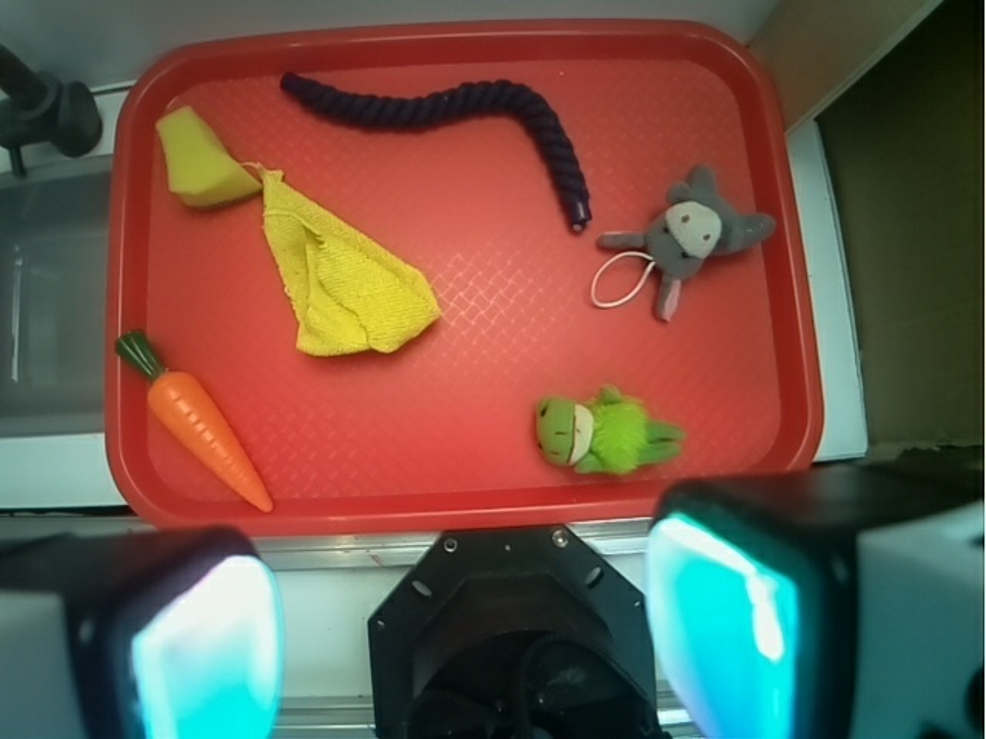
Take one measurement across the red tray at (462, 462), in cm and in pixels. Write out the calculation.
Real size ~ 41.7 cm
Edge pixels: (108, 295), (803, 256)
Size in pixels = sqrt((803 - 108)**2 + (295 - 256)**2) = 696 px
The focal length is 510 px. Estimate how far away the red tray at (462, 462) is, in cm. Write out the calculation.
Depth = focal length * real size / size in pixels = 510 * 41.7 / 696 = 30.6 cm
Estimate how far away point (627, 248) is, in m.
0.307
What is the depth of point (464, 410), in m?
0.299
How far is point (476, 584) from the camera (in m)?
0.261
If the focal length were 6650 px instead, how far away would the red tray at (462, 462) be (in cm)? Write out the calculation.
Depth = focal length * real size / size in pixels = 6650 * 41.7 / 696 = 398.4 cm
